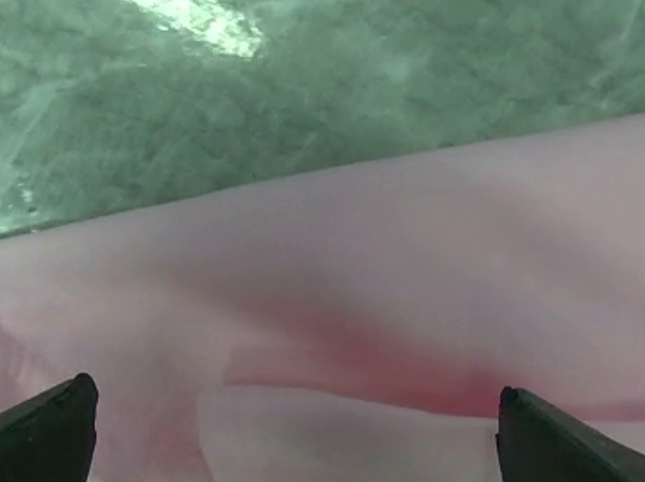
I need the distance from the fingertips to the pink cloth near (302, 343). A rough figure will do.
About 0.04 m
